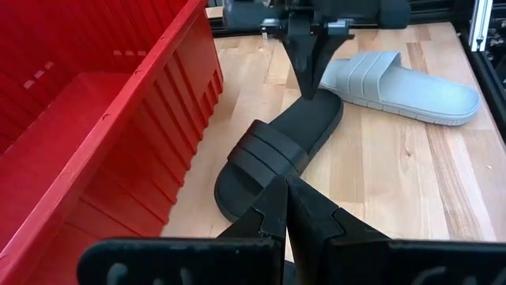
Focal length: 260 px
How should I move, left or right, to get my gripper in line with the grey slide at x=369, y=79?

Right.

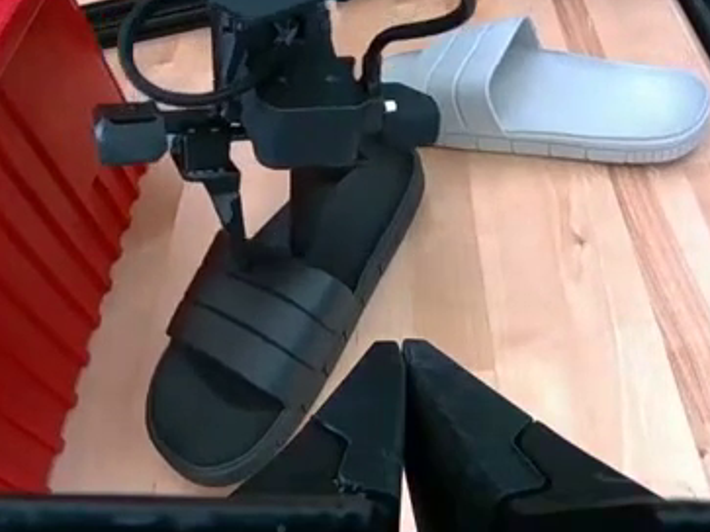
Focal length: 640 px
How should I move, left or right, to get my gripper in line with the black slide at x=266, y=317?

Left.

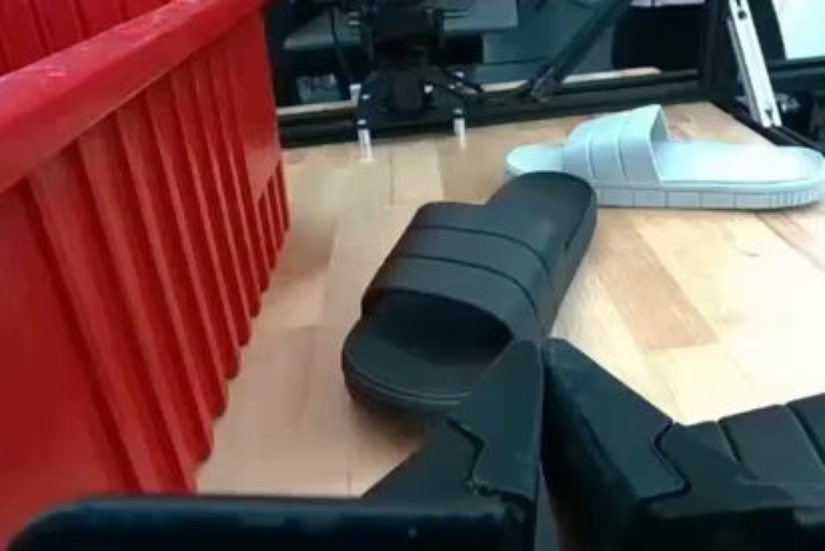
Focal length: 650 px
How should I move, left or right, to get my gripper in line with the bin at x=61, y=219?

Left.

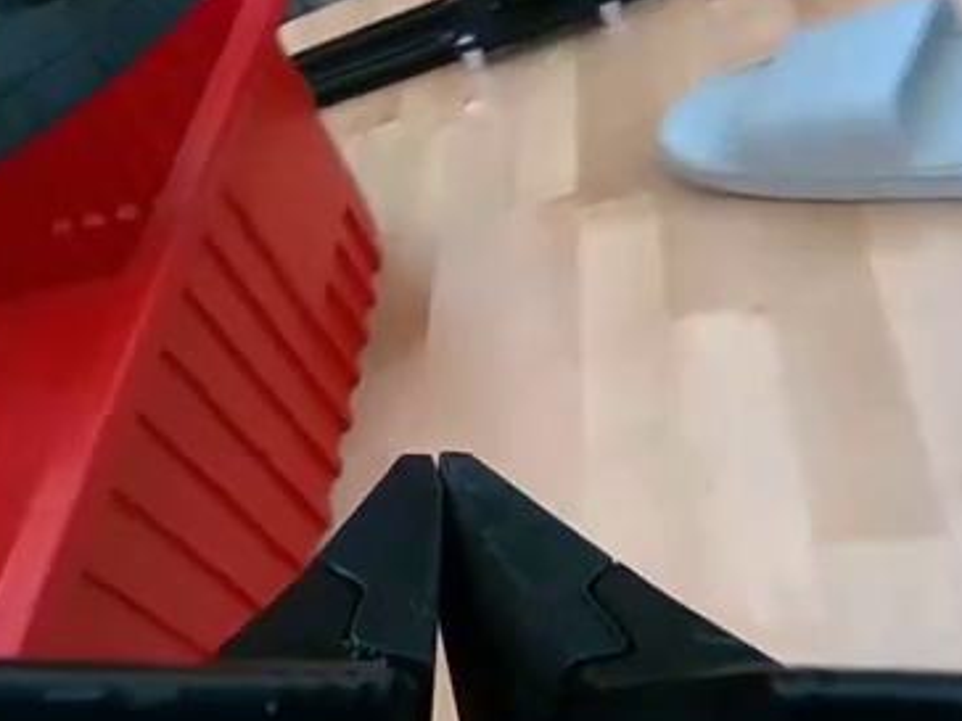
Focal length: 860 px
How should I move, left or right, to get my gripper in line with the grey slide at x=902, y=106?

Right.

